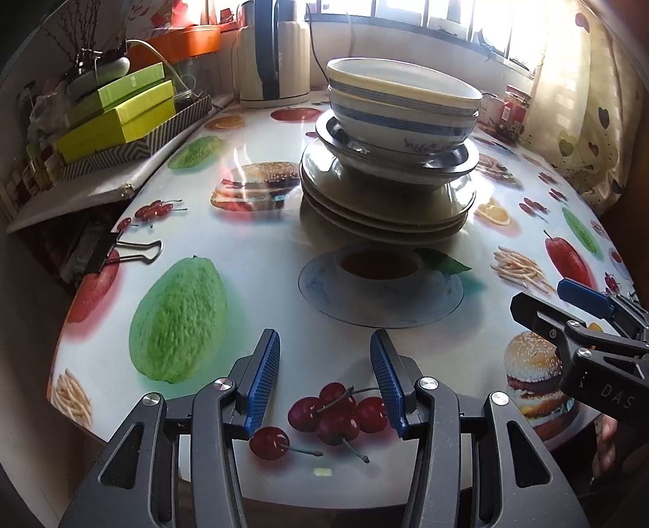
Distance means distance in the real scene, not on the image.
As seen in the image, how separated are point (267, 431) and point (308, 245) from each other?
120 millimetres

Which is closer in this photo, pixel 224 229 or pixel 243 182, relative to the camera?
pixel 224 229

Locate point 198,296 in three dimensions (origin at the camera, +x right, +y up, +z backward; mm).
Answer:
(-80, -15, -146)

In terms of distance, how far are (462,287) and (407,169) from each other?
87 millimetres

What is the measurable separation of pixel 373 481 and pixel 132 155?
1.551 feet

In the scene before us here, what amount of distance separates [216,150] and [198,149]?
0.034 meters

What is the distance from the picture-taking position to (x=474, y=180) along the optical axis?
0.243 meters

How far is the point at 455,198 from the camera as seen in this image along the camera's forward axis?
161mm

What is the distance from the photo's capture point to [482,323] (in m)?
0.136

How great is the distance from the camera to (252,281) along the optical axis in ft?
0.505

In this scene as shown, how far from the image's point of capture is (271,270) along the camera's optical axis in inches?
6.25

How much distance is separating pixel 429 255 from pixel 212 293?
151 millimetres

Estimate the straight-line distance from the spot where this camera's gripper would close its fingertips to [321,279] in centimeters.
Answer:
3.9

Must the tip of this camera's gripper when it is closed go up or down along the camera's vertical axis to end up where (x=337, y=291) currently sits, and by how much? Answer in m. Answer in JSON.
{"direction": "up", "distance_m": 0.024}

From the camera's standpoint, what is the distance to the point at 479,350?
0.410 feet

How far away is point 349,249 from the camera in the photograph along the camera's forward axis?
17.1 cm

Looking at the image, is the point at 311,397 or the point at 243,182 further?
the point at 243,182

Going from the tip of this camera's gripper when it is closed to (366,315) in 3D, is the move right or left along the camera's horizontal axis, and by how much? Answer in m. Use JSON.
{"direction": "right", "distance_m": 0.025}

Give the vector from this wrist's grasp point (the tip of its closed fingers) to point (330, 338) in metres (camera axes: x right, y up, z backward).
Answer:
(0.004, 0.000, -0.002)

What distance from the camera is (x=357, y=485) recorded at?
8.5cm

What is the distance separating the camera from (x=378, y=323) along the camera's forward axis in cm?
13.7

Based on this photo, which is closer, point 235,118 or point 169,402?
point 169,402

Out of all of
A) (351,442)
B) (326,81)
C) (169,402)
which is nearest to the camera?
(169,402)

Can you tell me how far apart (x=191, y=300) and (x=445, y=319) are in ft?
0.525

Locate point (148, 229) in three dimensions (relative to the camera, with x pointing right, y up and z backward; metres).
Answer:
(-0.158, 0.039, -0.184)

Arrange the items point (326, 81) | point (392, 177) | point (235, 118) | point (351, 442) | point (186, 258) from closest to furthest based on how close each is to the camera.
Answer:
1. point (351, 442)
2. point (392, 177)
3. point (186, 258)
4. point (235, 118)
5. point (326, 81)

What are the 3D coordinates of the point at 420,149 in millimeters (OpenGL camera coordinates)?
(58, 74, -128)
